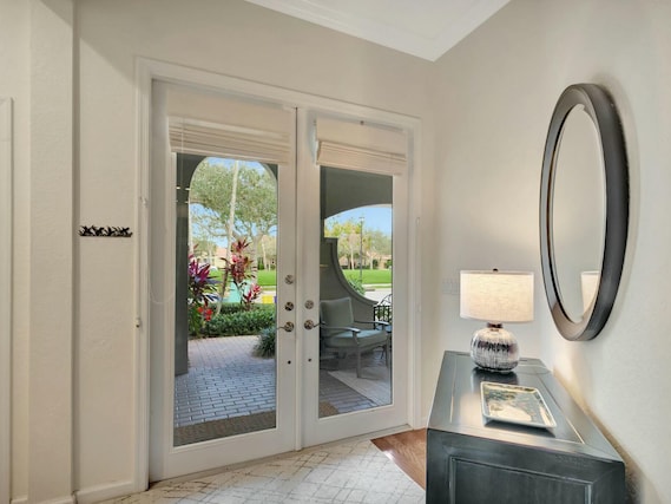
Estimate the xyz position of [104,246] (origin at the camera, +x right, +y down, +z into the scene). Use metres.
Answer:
(-1.23, -0.03, 1.93)

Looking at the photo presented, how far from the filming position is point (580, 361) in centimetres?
145

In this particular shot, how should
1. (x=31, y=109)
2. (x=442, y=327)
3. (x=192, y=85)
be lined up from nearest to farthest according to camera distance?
(x=31, y=109)
(x=192, y=85)
(x=442, y=327)

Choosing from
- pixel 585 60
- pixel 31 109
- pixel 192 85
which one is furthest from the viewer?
pixel 192 85

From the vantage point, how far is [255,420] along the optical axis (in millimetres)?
2340

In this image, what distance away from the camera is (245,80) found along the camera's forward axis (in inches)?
88.8

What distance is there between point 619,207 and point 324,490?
196 centimetres

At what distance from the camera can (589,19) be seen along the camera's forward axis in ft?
4.86

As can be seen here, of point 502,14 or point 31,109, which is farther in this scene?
point 502,14

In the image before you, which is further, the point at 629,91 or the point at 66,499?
the point at 66,499

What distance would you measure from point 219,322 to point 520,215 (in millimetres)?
1946

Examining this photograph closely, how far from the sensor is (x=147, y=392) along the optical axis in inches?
79.2

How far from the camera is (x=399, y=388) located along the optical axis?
9.10 ft

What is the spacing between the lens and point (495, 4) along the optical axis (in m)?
2.28

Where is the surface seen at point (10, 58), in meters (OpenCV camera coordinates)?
(-1.58, -0.94, 1.76)

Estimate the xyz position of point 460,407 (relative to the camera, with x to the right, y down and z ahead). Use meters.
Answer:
(0.45, 0.56, 1.30)

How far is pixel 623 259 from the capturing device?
1106 mm

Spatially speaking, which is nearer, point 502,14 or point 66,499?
point 66,499

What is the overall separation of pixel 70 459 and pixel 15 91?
184cm

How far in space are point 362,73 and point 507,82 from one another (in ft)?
3.21

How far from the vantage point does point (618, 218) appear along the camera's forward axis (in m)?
1.12

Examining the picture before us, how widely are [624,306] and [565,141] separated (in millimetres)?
828

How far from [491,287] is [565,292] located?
0.31 m
